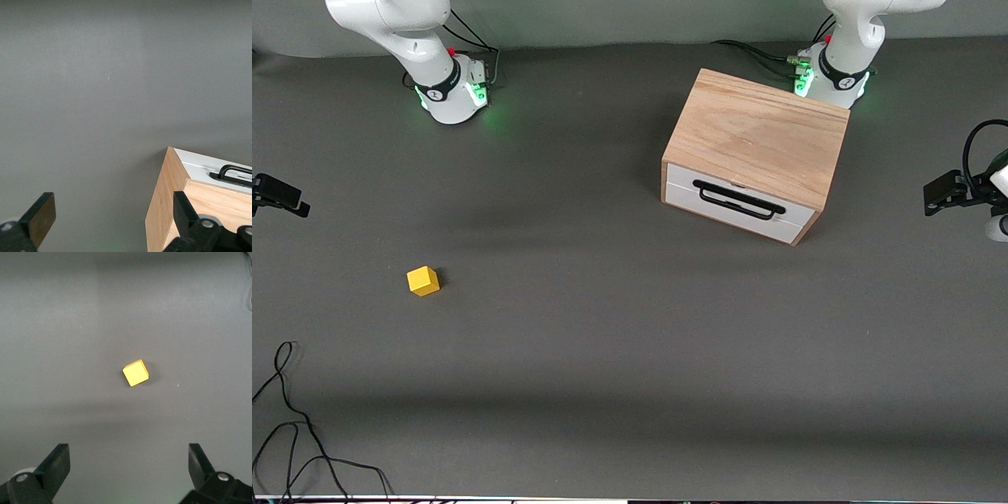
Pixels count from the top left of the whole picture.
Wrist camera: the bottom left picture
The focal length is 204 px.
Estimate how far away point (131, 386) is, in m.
0.573
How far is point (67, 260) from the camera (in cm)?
51.4
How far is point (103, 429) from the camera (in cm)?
60.6
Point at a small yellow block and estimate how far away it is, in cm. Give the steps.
Position in the image: (136, 373)
Edge pixels: (125, 377), (146, 368)
Size in the image = sqrt((146 - 125)^2 + (377 - 368)^2) = 23 px
True size ≈ 5.7 cm
Distance = focal length * true size / size in the image = 204 * 5.7 / 23 = 50.6 cm
